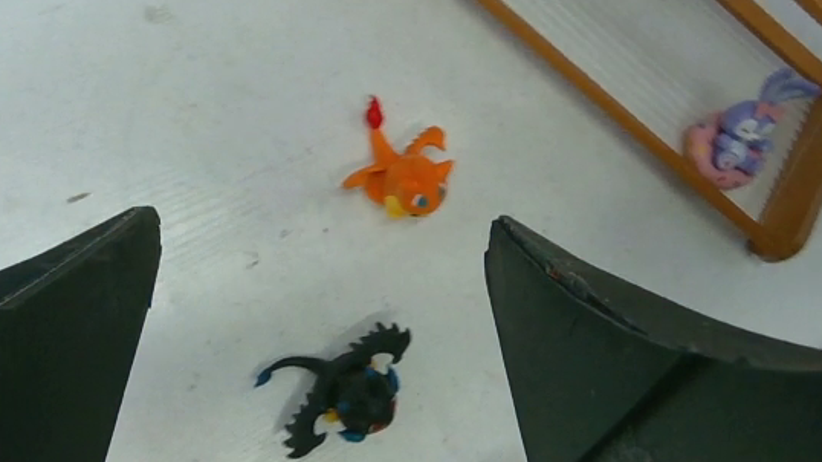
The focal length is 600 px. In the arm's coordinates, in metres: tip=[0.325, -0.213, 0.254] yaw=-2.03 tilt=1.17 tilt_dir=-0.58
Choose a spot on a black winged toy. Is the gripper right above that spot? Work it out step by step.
Black winged toy: pixel (352, 393)
Going straight down, the gripper lands at: (233, 283)
Gap right in the picture ≈ 0.063 m
Gap up in the picture ≈ -0.060 m
Picture right, in the arm's axes = (cos(yaw), sin(yaw)) = (cos(-2.03), sin(-2.03)) = (-0.443, -0.896)
Picture up, in the arm's axes = (-sin(yaw), cos(yaw)) = (0.896, -0.443)
Move = gap right × picture right + gap up × picture up = 0.063 × (-0.443, -0.896) + (-0.060) × (0.896, -0.443) = (-0.082, -0.030) m
Target = tip + move = (0.325, -0.213) + (-0.082, -0.030) = (0.243, -0.243) m
Length of the move = √((-0.082)² + (-0.030)²) = 0.087 m
Lined up (within 0.02 m)? 0.087 ≥ 0.02, so no
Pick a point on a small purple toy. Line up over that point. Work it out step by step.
Small purple toy: pixel (729, 146)
Going straight down, the gripper lands at: (233, 283)
Gap right in the picture ≈ 0.365 m
Gap up in the picture ≈ 0.109 m
Picture right, in the arm's axes = (cos(yaw), sin(yaw)) = (cos(-2.03), sin(-2.03)) = (-0.443, -0.896)
Picture up, in the arm's axes = (-sin(yaw), cos(yaw)) = (0.896, -0.443)
Move = gap right × picture right + gap up × picture up = 0.365 × (-0.443, -0.896) + 0.109 × (0.896, -0.443) = (-0.064, -0.375) m
Target = tip + move = (0.325, -0.213) + (-0.064, -0.375) = (0.261, -0.588) m
Length of the move = √((-0.064)² + (-0.375)²) = 0.380 m
Lined up to begin with (within 0.02 m)? 0.380 ≥ 0.02, so no
